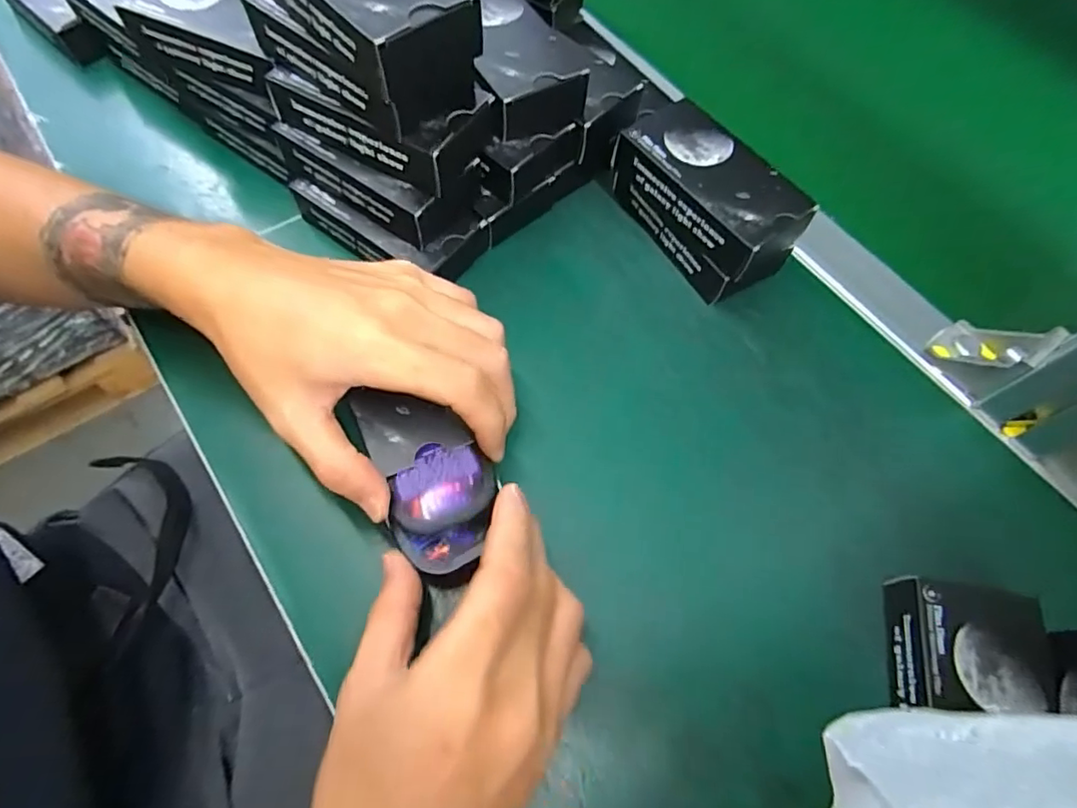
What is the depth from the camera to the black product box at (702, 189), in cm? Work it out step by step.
Edges: (640, 116), (777, 271)
Real size across the line of sight ≈ 12.1 cm
Size in pixels = √((777 − 640)² + (271 − 116)²) = 207 px
Focal length ≈ 570 px
Depth = focal length × real size / size in pixels = 570 × 12.1 / 207 = 33.3 cm
